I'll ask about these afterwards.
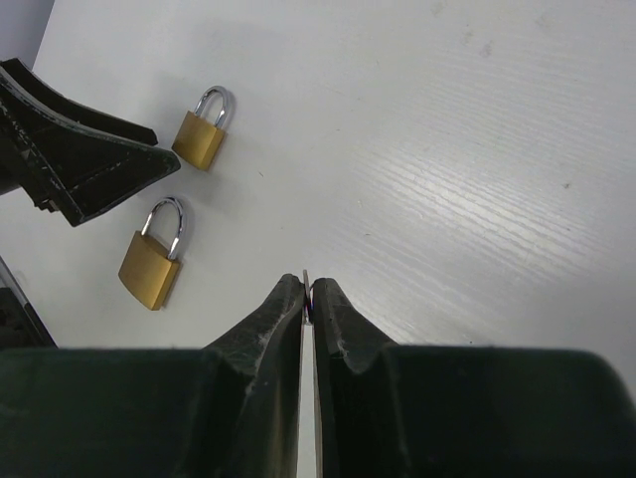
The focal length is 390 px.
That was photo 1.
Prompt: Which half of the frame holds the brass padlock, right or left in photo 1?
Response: left

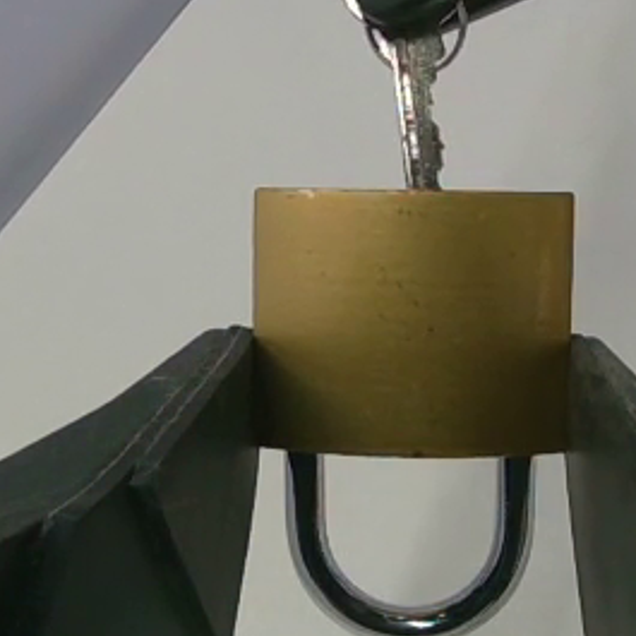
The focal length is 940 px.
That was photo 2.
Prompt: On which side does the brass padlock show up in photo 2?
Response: right

